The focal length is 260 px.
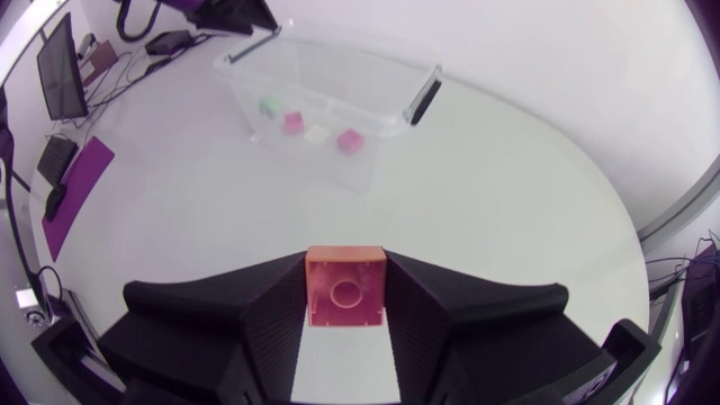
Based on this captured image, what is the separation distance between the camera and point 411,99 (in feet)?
0.824

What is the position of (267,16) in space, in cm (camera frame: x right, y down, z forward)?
(-9.2, -19.3, 22.6)

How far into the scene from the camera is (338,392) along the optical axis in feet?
0.786

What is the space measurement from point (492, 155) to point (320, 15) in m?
0.553

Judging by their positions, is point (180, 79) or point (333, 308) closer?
point (333, 308)

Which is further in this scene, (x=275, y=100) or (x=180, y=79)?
(x=180, y=79)

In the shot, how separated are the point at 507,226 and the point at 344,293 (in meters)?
0.369

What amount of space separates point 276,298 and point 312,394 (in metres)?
0.286

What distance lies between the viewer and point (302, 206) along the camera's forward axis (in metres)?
0.376

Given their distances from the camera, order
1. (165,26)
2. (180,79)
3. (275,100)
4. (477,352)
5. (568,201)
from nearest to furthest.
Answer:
(477,352), (275,100), (568,201), (180,79), (165,26)

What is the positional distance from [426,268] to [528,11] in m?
0.587

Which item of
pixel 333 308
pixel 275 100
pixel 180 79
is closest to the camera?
pixel 333 308

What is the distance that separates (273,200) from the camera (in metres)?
0.380

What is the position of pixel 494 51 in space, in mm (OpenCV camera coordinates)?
(331, -317, 456)

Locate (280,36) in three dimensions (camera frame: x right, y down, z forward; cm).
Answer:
(-11.9, -26.3, 37.3)

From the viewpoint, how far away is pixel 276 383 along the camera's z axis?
0.181 feet

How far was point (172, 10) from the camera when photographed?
685mm

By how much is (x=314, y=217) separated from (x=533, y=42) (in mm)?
582

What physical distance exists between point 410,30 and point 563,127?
47.8cm

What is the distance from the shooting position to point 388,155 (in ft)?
1.403

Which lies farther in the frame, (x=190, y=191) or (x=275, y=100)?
(x=190, y=191)

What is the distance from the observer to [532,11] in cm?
32.9

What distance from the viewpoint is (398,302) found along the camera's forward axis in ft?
0.246
